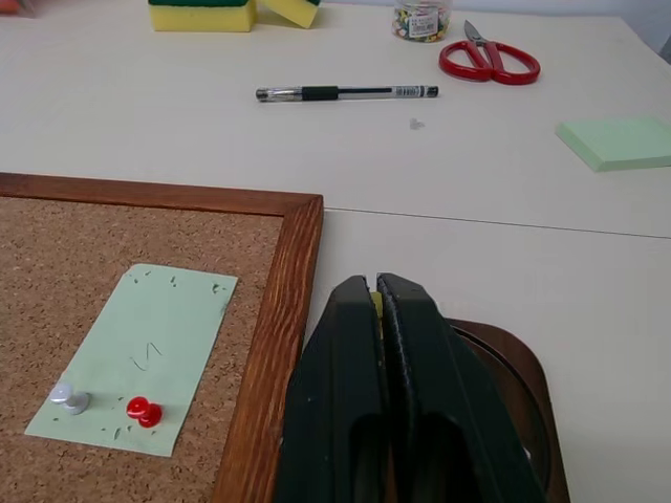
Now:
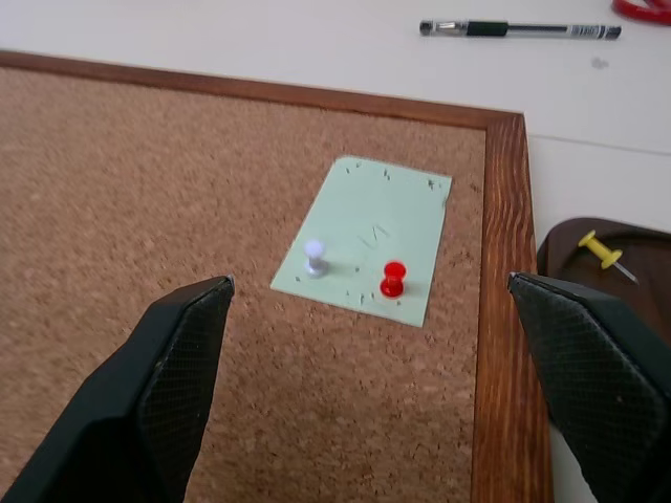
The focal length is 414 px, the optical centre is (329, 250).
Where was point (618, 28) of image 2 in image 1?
[435, 88]
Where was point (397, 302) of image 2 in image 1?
[153, 431]
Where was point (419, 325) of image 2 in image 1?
[168, 455]
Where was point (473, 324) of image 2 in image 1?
[221, 446]
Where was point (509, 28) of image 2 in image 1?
[339, 92]
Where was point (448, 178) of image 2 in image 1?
[234, 278]
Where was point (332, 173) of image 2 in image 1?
[120, 285]
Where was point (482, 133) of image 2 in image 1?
[280, 221]
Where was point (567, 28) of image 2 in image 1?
[392, 90]
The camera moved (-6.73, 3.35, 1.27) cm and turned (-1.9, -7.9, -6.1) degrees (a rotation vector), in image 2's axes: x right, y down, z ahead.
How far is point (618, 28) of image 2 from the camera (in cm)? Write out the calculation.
Same point in image 1: (435, 88)
Lens distortion: small
Corrected for the turn = (435, 88) rotated by (1.9, 7.9, 6.1) degrees = (519, 80)
Disparity in x = 519 - 618 = -99 px
Pixels from centre = 519 - 329 = 190 px
Depth = (focal length * move right - pixels from centre * move ahead) / disparity = (414 * (-6.73) - 190 * 1.27) / (-99) = (-2786.22 - 241.3) / (-99) = -3027.52 / (-99) = 30.6 cm
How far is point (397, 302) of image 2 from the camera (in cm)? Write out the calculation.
Same point in image 1: (153, 431)
Lens distortion: small
Corrected for the turn = (153, 431) rotated by (1.9, 7.9, 6.1) degrees = (203, 391)
Disparity in x = 203 - 397 = -194 px
Pixels from centre = 203 - 329 = -126 px
Depth = (focal length * move right - pixels from centre * move ahead) / disparity = (414 * (-6.73) - (-126) * 1.27) / (-194) = (-2786.22 - (-160.02)) / (-194) = -2626.2 / (-194) = 13.5 cm
